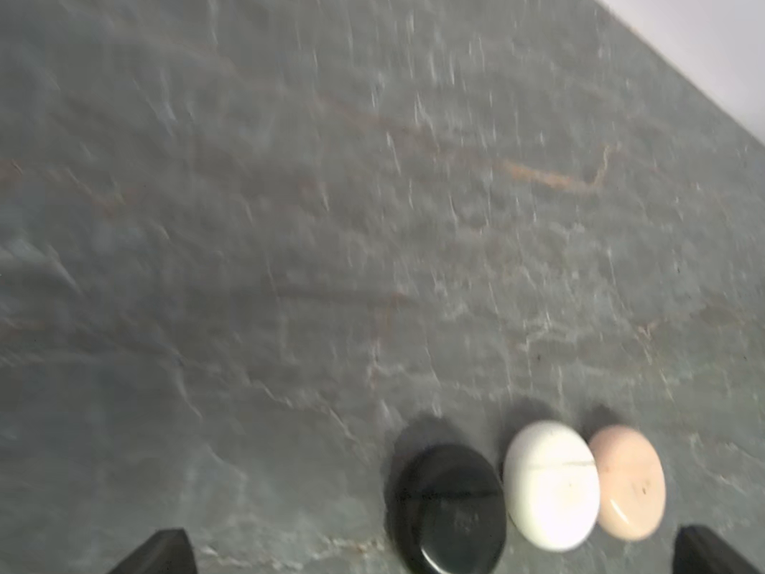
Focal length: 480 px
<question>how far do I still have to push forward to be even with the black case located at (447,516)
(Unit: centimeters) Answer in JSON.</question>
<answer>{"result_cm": 6.0}</answer>
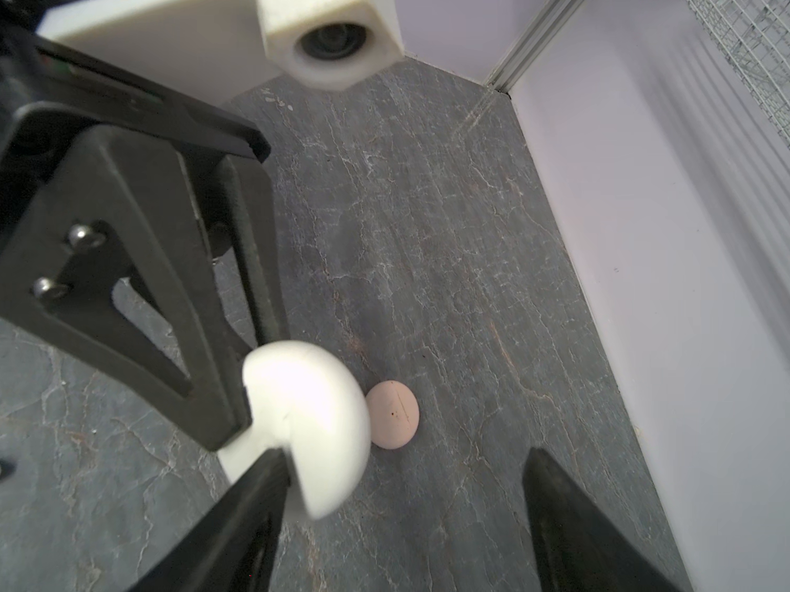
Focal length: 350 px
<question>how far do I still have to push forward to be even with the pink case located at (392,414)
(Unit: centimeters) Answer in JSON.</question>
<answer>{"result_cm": 14.4}</answer>
